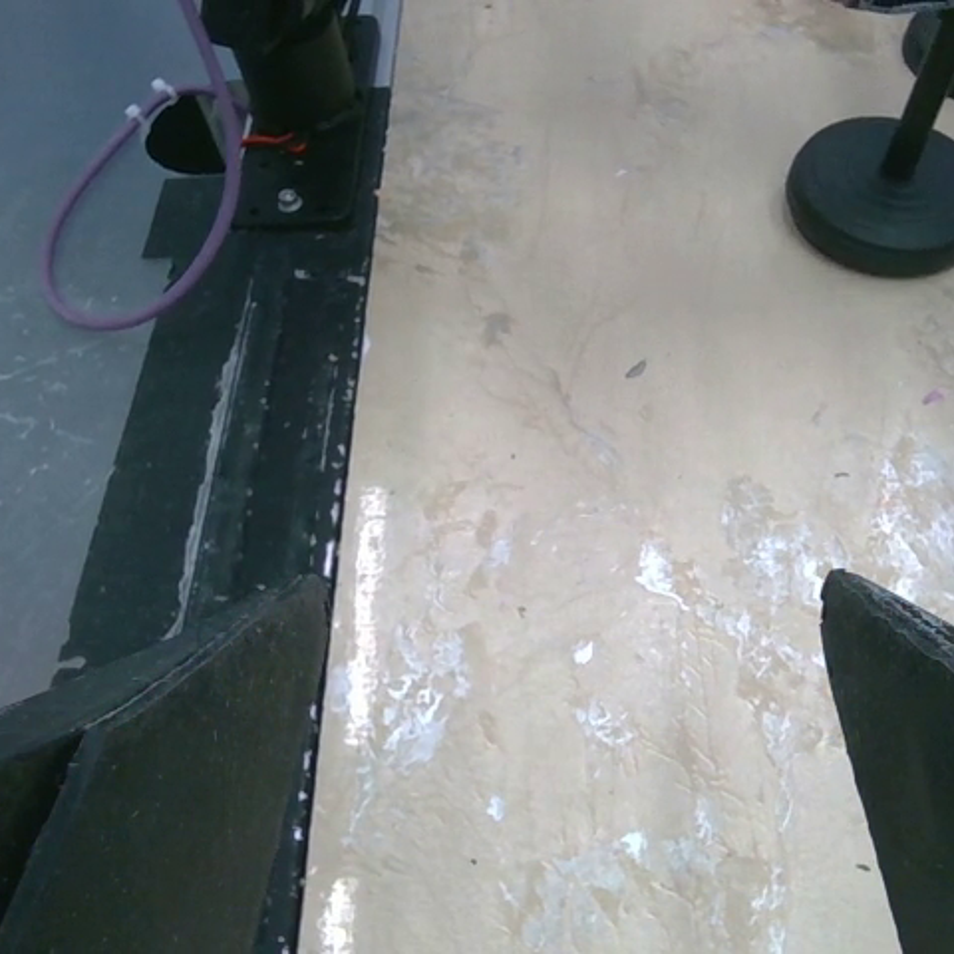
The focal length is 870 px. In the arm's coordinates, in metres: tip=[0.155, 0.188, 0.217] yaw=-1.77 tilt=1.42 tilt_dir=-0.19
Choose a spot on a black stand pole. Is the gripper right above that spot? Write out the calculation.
Black stand pole: at (891, 197)
Spot straight below the gripper: (589, 878)
Error right in the image ≈ 0.165 m
Error up in the image ≈ 0.329 m
Image right, in the arm's axes = (cos(yaw), sin(yaw)) = (cos(-1.77), sin(-1.77)) = (-0.198, -0.980)
Image up, in the arm's axes = (-sin(yaw), cos(yaw)) = (0.980, -0.198)
Move = error right * image right + error up * image up = 0.165 * (-0.198, -0.980) + 0.329 * (0.980, -0.198) = (0.290, -0.227) m
Target = tip + move = (0.155, 0.188) + (0.290, -0.227) = (0.445, -0.039) m
Length of the move = sqrt(0.290^2 + (-0.227)^2) = 0.368 m
Lined up (within 0.02 m)? 0.368 >= 0.02, so no
